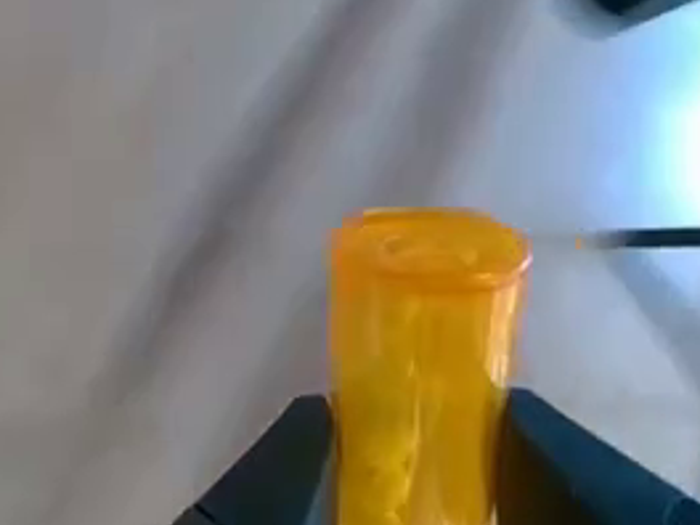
Judging from the image, how far is point (83, 401) from point (178, 17)? Give it in cm.
Approximately 11.7 cm
Point (308, 258) to point (483, 88), how far? Give it in cm.
Approximately 11.8 cm
Could you tell me how far apart point (43, 287) and point (43, 200) really are? Give it in cm.
Approximately 2.4 cm
